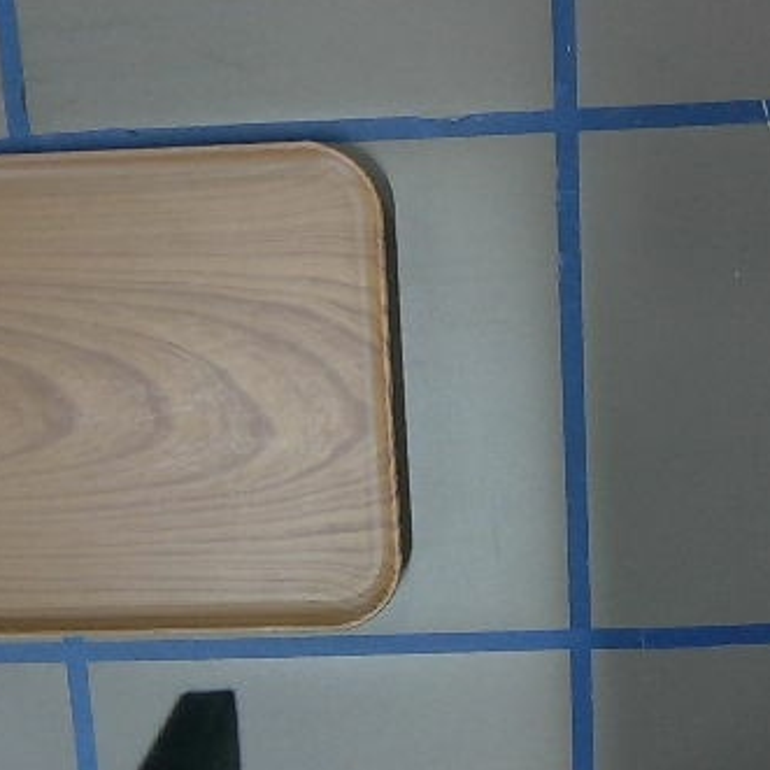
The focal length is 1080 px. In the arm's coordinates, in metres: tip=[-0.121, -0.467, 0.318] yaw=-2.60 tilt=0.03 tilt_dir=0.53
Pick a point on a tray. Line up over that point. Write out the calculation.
Tray: pixel (54, 391)
Where the gripper would land: (534, 371)
Gap right in the image ≈ -0.221 m
Gap up in the image ≈ -0.007 m
Image right, in the arm's axes = (cos(yaw), sin(yaw)) = (cos(-2.60), sin(-2.60)) = (-0.857, -0.516)
Image up, in the arm's axes = (-sin(yaw), cos(yaw)) = (0.516, -0.857)
Move = gap right × image right + gap up × image up = -0.221 × (-0.857, -0.516) + (-0.007) × (0.516, -0.857) = (0.186, 0.120) m
Goal = tip + move = (-0.121, -0.467) + (0.186, 0.120) = (0.065, -0.347) m
Length of the move = √(0.186² + 0.120²) = 0.221 m
Lined up before moving (within 0.02 m)? 0.221 ≥ 0.02, so no
